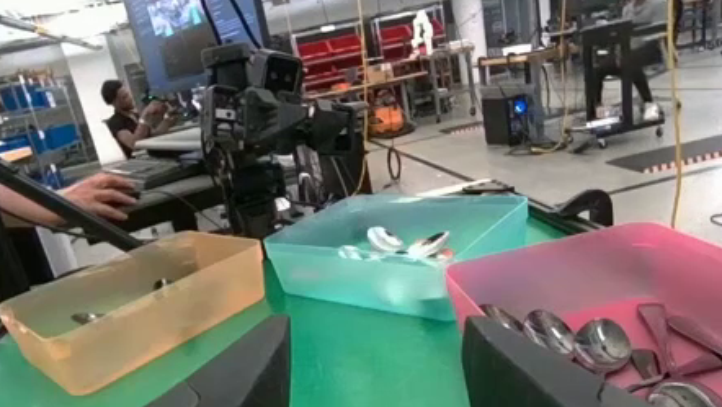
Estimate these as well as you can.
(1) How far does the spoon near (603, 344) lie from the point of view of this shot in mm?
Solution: 373
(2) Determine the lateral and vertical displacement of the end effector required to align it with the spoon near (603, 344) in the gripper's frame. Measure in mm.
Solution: right by 187 / down by 139
